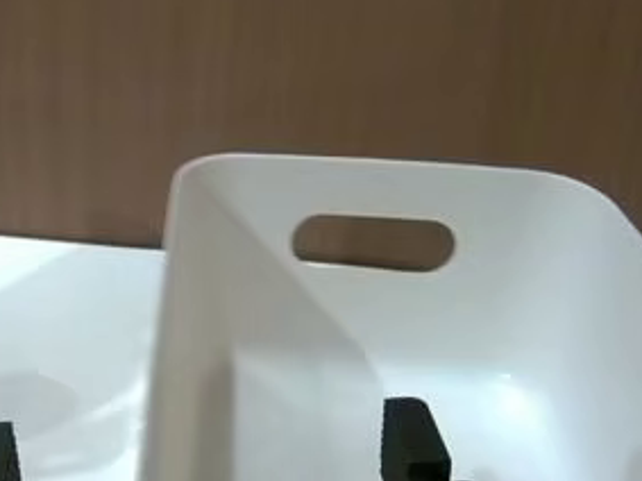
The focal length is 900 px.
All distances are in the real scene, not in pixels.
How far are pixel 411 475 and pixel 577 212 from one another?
0.968 feet

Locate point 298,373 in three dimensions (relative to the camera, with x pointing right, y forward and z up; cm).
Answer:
(-1.3, 46.2, -6.6)

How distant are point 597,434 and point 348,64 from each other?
0.729 feet

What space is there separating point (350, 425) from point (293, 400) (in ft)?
0.10

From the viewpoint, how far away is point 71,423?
0.42 meters

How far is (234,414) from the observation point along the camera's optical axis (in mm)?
437

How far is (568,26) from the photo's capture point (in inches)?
19.23

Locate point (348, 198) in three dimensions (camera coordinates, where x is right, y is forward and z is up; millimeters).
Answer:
(12, 425, 20)

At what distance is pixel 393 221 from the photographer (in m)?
0.55

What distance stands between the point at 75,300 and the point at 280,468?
160 mm

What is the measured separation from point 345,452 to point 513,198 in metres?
0.14

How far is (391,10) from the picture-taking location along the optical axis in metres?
0.48

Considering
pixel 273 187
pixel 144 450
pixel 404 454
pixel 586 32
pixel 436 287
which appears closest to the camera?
pixel 404 454

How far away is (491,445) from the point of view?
0.44m

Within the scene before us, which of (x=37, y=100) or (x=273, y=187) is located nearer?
(x=273, y=187)

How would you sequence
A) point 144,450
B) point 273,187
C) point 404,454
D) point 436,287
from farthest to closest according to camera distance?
point 436,287 > point 273,187 > point 144,450 > point 404,454

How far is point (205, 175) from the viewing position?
1.340 ft

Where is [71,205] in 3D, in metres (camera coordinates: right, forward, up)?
(-0.154, 0.538, 0.021)

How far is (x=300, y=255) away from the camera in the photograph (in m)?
0.56

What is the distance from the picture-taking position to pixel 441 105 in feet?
1.68

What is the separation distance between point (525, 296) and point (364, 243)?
0.410 feet

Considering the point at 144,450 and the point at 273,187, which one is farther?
the point at 273,187

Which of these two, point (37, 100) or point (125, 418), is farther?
point (37, 100)
